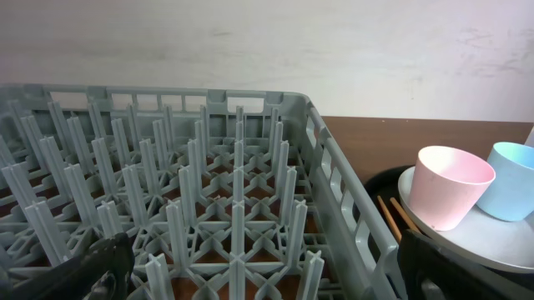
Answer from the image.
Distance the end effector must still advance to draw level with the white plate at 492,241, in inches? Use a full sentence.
In the pointing direction, the distance still to close between the jaws and the white plate at 492,241 is 6.8 in.
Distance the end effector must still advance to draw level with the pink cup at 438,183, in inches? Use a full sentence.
In the pointing direction, the distance still to close between the jaws and the pink cup at 438,183 is 7.0 in.
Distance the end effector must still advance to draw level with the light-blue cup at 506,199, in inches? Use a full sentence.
In the pointing direction, the distance still to close between the jaws and the light-blue cup at 506,199 is 8.1 in.
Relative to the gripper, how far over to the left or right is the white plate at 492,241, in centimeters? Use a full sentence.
I need to move sideways to line up with the white plate at 492,241, and the move is 27.2 cm right.
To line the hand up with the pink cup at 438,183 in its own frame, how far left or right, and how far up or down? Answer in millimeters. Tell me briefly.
Move the gripper 187 mm right and 89 mm down.
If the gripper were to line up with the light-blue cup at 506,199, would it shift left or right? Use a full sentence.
The light-blue cup at 506,199 is positioned to the gripper's right.
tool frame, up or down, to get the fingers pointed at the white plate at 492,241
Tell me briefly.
Go down.
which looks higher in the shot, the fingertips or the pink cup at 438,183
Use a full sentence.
The pink cup at 438,183 is higher in the shot.
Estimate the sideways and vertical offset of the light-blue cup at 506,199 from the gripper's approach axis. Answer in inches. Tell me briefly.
The gripper should go 11.9 in right and 5.2 in down.
